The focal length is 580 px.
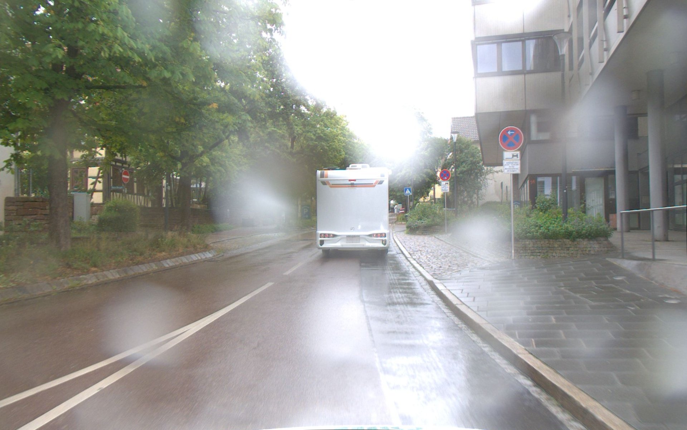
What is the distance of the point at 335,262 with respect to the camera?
50.8 ft

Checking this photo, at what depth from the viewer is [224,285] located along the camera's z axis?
36.9 feet

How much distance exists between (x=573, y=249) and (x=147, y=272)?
10.5m

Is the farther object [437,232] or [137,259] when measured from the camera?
[437,232]

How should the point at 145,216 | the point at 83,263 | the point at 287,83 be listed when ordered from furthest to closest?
the point at 145,216
the point at 287,83
the point at 83,263

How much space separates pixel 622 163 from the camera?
861 inches

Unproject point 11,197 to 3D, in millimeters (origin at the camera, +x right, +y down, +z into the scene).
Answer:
(-12531, -497, 21426)

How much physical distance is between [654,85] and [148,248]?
50.5ft

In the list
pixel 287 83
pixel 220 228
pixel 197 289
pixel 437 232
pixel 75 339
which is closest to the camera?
pixel 75 339

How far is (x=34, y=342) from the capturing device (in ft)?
21.4

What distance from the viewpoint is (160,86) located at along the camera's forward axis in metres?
16.0

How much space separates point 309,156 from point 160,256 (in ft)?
93.0

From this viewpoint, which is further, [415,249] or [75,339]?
[415,249]

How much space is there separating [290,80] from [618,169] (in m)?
13.3

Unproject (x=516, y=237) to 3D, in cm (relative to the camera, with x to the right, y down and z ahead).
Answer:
(444, 66, 1534)

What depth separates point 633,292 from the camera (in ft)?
28.3

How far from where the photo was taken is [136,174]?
112 feet

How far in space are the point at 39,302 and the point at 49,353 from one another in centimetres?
610

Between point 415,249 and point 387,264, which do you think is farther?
point 415,249

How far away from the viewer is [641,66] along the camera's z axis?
55.9ft

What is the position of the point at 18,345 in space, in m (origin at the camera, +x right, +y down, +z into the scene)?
(-3.68, 1.42, 6.43)

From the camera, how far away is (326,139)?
4097 centimetres

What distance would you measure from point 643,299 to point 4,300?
10132mm
